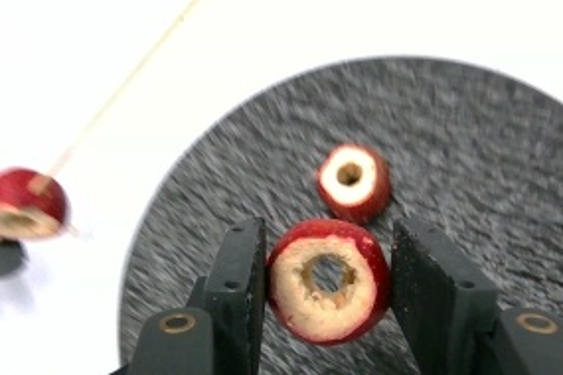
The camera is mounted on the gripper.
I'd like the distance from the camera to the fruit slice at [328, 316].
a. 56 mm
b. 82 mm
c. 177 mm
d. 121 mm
b. 82 mm
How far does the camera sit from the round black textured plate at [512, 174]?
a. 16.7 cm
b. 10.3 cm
a. 16.7 cm
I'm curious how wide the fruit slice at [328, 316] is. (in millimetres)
23 mm
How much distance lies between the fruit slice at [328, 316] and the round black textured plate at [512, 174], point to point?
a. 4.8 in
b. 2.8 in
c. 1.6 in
a. 4.8 in
